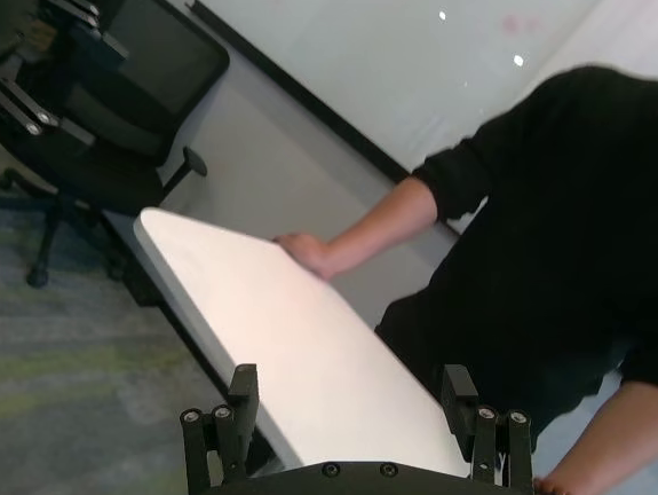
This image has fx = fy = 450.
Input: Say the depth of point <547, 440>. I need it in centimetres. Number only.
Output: 113.7
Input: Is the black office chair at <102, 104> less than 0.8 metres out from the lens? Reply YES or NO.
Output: NO
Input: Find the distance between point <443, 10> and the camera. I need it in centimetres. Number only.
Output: 134.3
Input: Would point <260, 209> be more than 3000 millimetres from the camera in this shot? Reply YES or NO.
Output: NO
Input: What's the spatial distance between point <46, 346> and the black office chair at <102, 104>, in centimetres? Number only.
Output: 88.0
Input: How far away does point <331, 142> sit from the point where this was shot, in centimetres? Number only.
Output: 156.9
